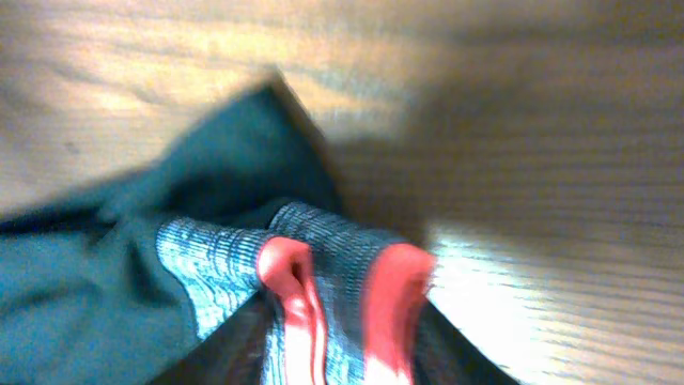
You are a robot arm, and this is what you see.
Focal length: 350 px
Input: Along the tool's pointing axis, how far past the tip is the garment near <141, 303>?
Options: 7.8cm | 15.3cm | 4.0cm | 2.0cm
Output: 4.0cm
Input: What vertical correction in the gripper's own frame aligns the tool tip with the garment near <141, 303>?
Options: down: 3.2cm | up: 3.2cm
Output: down: 3.2cm
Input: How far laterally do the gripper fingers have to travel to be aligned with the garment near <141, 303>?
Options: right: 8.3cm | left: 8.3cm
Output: left: 8.3cm
